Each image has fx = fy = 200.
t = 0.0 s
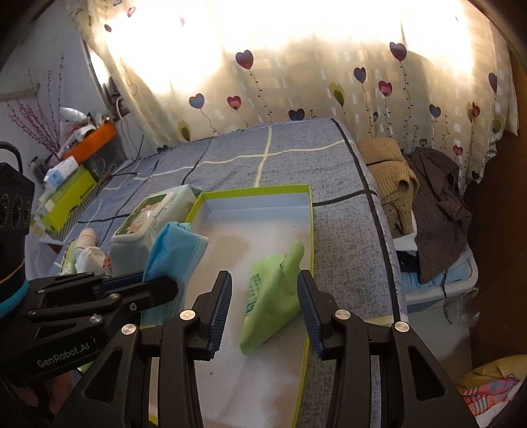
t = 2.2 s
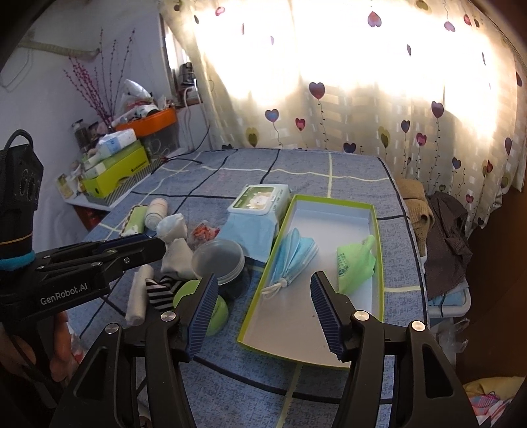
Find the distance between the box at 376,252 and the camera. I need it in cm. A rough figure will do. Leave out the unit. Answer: 26
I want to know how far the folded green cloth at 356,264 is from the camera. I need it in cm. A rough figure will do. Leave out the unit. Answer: 25
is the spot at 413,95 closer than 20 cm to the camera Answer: No.
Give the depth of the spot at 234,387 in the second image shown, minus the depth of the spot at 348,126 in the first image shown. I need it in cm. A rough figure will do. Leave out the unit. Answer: -34
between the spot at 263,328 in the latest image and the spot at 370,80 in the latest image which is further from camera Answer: spot at 370,80 in the latest image
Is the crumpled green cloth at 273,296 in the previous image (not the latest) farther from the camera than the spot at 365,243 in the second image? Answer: No.
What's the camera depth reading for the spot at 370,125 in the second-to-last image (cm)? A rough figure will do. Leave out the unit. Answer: 49
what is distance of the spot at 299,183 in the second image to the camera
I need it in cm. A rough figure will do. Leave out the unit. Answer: 47
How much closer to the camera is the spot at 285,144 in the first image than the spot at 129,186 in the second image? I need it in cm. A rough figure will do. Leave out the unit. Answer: 21
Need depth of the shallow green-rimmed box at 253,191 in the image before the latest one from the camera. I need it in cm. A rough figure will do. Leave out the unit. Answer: 26
